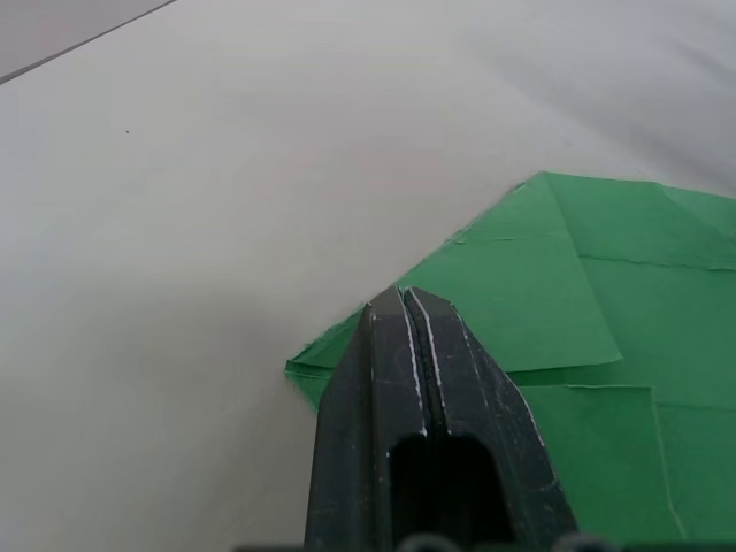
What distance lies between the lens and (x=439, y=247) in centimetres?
11.9

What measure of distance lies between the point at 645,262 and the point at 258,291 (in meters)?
0.10

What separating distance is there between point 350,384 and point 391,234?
0.232 feet

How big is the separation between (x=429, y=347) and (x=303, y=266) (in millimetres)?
60

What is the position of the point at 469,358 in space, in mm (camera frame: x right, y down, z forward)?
(15, 12, 66)

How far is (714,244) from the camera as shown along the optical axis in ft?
0.43

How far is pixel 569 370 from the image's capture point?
10.0 cm

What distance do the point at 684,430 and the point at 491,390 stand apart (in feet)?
0.18

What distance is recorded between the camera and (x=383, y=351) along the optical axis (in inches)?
2.60

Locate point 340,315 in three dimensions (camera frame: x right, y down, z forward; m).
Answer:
(-0.007, 0.010, 0.110)

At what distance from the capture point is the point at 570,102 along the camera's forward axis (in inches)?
7.53

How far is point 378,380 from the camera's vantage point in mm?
62

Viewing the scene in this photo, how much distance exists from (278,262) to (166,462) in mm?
53

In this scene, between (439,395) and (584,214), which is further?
(584,214)

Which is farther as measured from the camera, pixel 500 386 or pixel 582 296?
pixel 582 296

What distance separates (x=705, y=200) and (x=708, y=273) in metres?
0.04

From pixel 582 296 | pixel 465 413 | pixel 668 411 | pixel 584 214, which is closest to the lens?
pixel 465 413

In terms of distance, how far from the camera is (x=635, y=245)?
0.417 ft

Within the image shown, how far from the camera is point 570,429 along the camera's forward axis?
0.291 ft

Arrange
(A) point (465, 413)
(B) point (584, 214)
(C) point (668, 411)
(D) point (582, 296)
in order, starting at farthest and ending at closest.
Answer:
(B) point (584, 214)
(D) point (582, 296)
(C) point (668, 411)
(A) point (465, 413)

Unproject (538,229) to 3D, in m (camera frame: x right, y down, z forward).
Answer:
(0.049, -0.013, 0.129)

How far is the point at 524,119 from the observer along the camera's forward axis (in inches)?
6.97

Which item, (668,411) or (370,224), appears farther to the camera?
(370,224)
